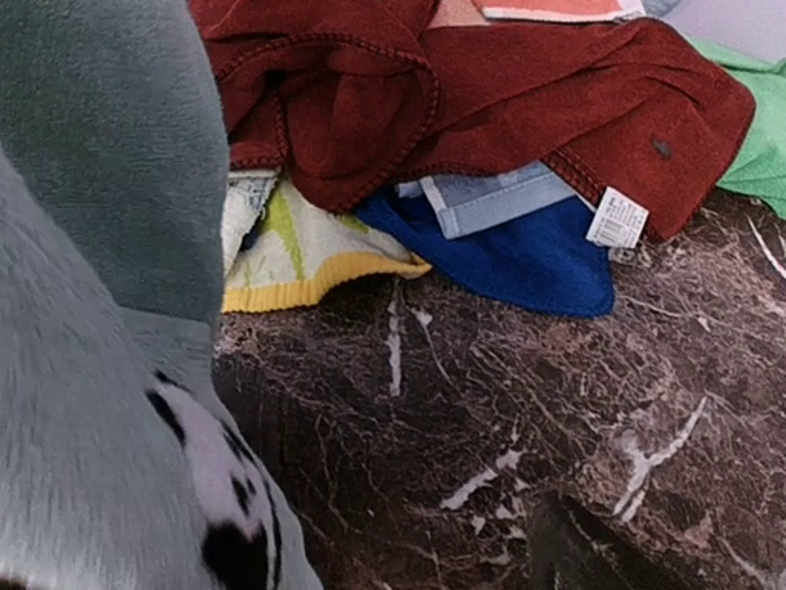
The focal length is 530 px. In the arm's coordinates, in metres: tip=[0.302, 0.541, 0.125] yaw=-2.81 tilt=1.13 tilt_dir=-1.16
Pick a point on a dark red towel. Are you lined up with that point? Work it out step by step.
Dark red towel: at (347, 97)
Where the gripper would land if lowered vertically: (381, 572)
Error right in the image ≈ 0.001 m
Error up in the image ≈ 0.195 m
Image right, in the arm's axes = (cos(yaw), sin(yaw)) = (cos(-2.81), sin(-2.81)) = (-0.946, -0.326)
Image up, in the arm's axes = (-sin(yaw), cos(yaw)) = (0.326, -0.946)
Move = error right * image right + error up * image up = 0.001 * (-0.946, -0.326) + 0.195 * (0.326, -0.946) = (0.063, -0.185) m
Goal = tip + move = (0.302, 0.541) + (0.063, -0.185) = (0.365, 0.356) m
Distance to move = sqrt(0.063^2 + (-0.185)^2) = 0.195 m
Lined up (within 0.02 m)? 0.195 >= 0.02, so no
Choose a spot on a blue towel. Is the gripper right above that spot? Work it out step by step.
Blue towel: at (533, 262)
Where the gripper would land if lowered vertically: (381, 572)
Error right in the image ≈ 0.081 m
Error up in the image ≈ 0.131 m
Image right, in the arm's axes = (cos(yaw), sin(yaw)) = (cos(-2.81), sin(-2.81)) = (-0.946, -0.326)
Image up, in the arm's axes = (-sin(yaw), cos(yaw)) = (0.326, -0.946)
Move = error right * image right + error up * image up = 0.081 * (-0.946, -0.326) + 0.131 * (0.326, -0.946) = (-0.034, -0.150) m
Goal = tip + move = (0.302, 0.541) + (-0.034, -0.150) = (0.268, 0.391) m
Distance to move = sqrt((-0.034)^2 + (-0.150)^2) = 0.154 m
Lined up (within 0.02 m)? 0.154 >= 0.02, so no
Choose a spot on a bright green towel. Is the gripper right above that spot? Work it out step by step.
Bright green towel: at (785, 160)
Where the gripper would land if lowered vertically: (381, 572)
Error right in the image ≈ 0.254 m
Error up in the image ≈ 0.166 m
Image right, in the arm's axes = (cos(yaw), sin(yaw)) = (cos(-2.81), sin(-2.81)) = (-0.946, -0.326)
Image up, in the arm's axes = (-sin(yaw), cos(yaw)) = (0.326, -0.946)
Move = error right * image right + error up * image up = 0.254 * (-0.946, -0.326) + 0.166 * (0.326, -0.946) = (-0.186, -0.240) m
Goal = tip + move = (0.302, 0.541) + (-0.186, -0.240) = (0.116, 0.301) m
Distance to move = sqrt((-0.186)^2 + (-0.240)^2) = 0.304 m
Lined up (within 0.02 m)? 0.304 >= 0.02, so no
